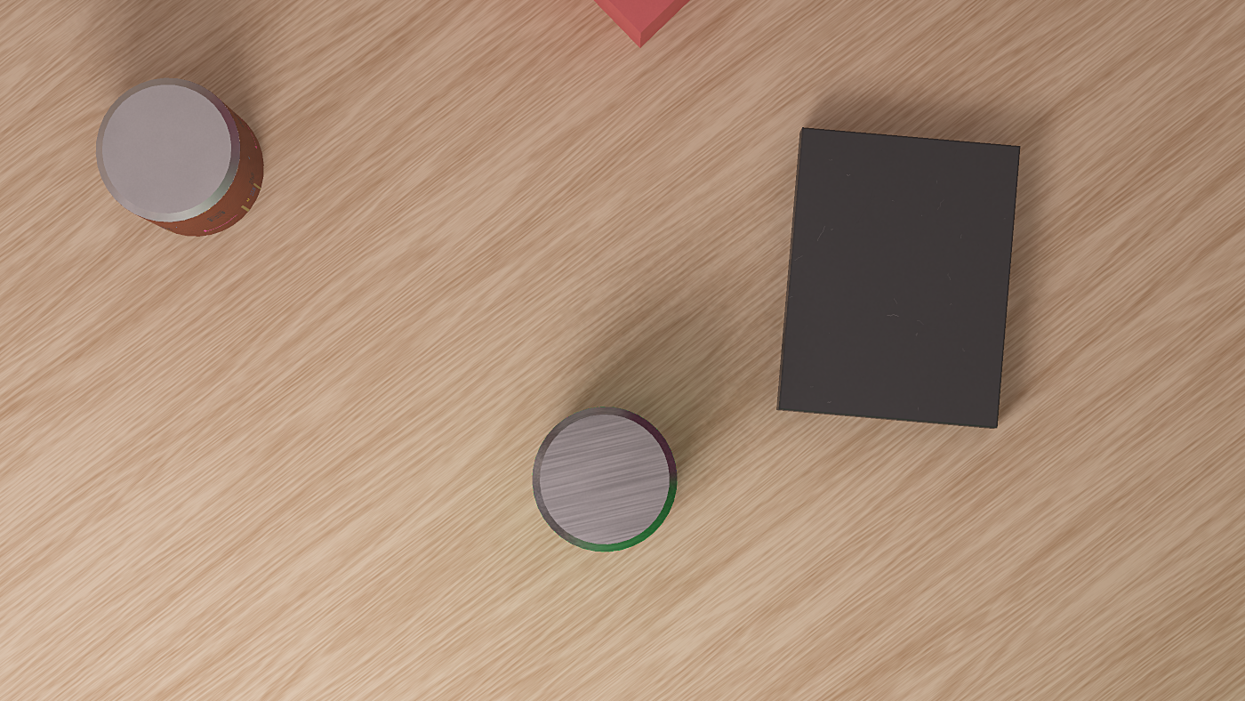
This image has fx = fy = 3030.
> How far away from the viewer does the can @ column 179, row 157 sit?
Roughly 155 cm
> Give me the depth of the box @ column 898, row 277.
Roughly 163 cm
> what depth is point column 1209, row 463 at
Roughly 165 cm
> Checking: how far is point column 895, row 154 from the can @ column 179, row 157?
Roughly 38 cm
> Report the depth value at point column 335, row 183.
Roughly 166 cm
